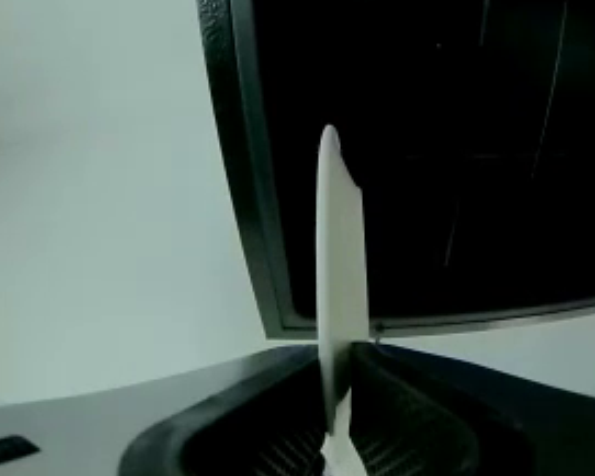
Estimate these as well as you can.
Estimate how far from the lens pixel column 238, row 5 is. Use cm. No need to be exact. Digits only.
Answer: 16
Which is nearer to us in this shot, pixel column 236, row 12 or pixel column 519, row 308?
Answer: pixel column 236, row 12
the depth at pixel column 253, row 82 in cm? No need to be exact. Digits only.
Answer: 19
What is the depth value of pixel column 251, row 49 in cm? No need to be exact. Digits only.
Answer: 17
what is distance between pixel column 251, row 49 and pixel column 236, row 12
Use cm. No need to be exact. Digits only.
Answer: 2
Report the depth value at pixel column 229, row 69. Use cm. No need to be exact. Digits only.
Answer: 18
